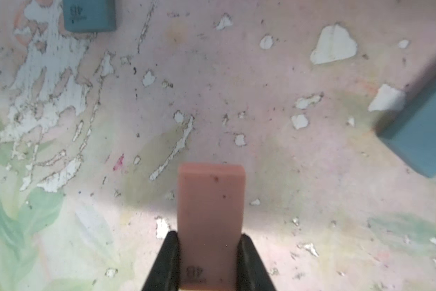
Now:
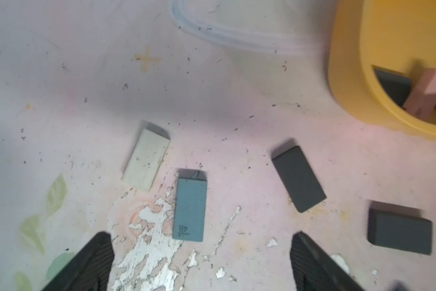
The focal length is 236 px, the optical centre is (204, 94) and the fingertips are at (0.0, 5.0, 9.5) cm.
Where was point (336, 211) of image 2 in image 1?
out of view
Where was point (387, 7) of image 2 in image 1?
out of view
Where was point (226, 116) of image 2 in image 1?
out of view
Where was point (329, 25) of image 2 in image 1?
out of view
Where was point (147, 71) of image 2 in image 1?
out of view
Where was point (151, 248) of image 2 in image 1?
[48, 58]
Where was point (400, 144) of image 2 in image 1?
out of view
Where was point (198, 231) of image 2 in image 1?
[99, 11]
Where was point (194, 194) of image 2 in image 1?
out of view
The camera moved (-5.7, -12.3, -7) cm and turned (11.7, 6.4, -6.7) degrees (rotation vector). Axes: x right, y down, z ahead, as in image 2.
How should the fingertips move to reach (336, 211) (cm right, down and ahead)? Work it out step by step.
Same point in image 1: out of view, so can't triangulate
Estimated depth ≈ 19.7 cm
Right of the camera ≈ 11.1 cm
Down from the camera ≈ 9.1 cm
Offset = (right, down, depth) − fingertips = (11.1, 9.1, 19.7) − (0.0, 5.0, 9.5) = (11.1, 4.1, 10.2) cm
Between the fingers? no
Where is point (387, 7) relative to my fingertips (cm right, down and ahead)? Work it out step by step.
Same point in image 1: out of view, so can't triangulate
Estimated depth ≈ 21.4 cm
Right of the camera ≈ 16.6 cm
Down from the camera ≈ -7.4 cm
Offset = (right, down, depth) − fingertips = (16.6, -7.4, 21.4) − (0.0, 5.0, 9.5) = (16.6, -12.4, 11.9) cm
Between the fingers? no
